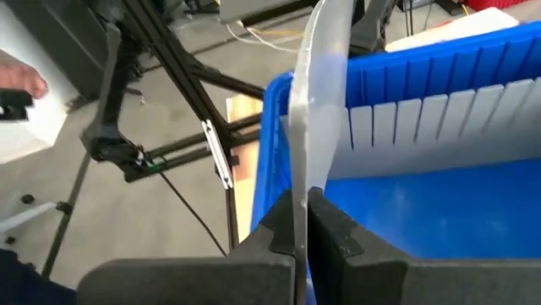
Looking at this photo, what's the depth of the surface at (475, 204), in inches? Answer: about 15.8 in
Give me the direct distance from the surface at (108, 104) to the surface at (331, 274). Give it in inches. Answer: about 23.2 in
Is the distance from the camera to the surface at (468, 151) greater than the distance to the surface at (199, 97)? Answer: no
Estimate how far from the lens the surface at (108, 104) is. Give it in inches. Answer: about 20.9 in
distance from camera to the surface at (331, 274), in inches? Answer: about 2.6 in
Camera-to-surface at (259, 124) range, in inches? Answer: about 25.9 in
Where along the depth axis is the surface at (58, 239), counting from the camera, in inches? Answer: about 62.5 in
